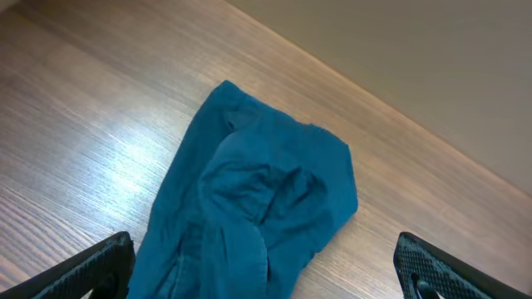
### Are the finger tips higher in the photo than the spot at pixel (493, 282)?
yes

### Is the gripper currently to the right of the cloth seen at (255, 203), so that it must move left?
yes

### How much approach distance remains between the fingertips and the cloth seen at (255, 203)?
26.0 centimetres

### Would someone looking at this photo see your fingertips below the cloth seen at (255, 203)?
yes

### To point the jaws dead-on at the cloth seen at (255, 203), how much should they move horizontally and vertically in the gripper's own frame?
left: 1.6 centimetres, down: 17.9 centimetres

